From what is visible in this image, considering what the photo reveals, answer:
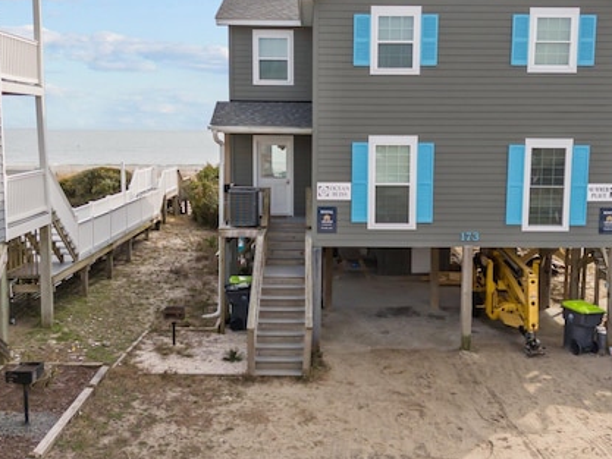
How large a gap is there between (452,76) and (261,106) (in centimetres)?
500

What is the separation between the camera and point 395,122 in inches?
519

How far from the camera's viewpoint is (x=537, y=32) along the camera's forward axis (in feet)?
42.1

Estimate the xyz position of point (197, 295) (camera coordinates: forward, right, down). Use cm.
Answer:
(1843, -295, 179)

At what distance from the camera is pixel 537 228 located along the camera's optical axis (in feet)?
44.6

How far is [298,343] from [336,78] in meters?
5.26

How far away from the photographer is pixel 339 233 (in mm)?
13683

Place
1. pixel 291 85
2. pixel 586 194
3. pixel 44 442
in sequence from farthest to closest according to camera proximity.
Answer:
pixel 291 85 → pixel 586 194 → pixel 44 442

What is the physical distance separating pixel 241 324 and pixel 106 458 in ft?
20.3

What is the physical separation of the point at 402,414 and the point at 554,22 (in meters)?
8.04

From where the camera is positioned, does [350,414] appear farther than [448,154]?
No

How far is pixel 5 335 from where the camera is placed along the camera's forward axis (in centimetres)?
1360

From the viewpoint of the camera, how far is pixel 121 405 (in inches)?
442

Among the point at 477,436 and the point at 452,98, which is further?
the point at 452,98

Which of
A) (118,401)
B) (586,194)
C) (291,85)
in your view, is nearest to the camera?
(118,401)

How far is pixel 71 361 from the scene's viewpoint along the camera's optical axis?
1320cm

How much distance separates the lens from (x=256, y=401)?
11465mm

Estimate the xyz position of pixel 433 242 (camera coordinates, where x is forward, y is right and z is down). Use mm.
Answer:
(13682, 2634, 267)

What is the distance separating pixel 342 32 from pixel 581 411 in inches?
320

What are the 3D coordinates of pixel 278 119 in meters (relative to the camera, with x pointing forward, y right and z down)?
(15.08, -0.63, -2.50)

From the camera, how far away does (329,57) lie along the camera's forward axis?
1300 cm

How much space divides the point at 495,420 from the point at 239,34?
424 inches

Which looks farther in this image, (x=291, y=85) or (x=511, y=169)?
(x=291, y=85)
